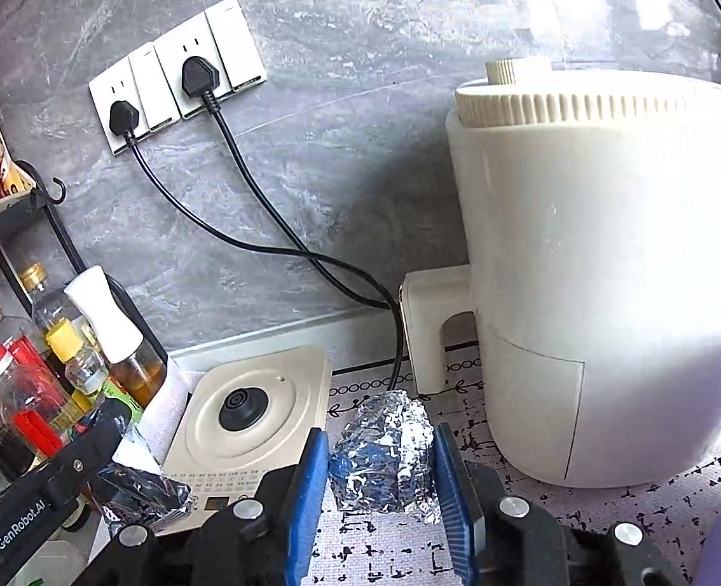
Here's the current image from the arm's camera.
how much further is the point at (343,323) than the point at (271,194) from the cam
I need it in inches. Format: JSON
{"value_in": 2.2}
Give an estimate of the distance between the point at (308,302) and the point at (317,377). I need it in inches. Format: JSON
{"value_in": 3.3}
What distance separates the point at (284,285) from the camera? I need it in inches. Format: JSON
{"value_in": 16.0}
Please report the distance between the lens and the point at (353,358). I need it in inches. Format: JSON
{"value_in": 16.6}
please estimate depth for the point at (309,32)
I need it in inches. Format: JSON
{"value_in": 10.9}
How far from the camera would you say the point at (317,377) is? I need it in inches. Format: JSON
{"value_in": 14.8}
For this image, determine the depth of the point at (308,302). I need it in inches. Format: JSON
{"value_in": 16.4}
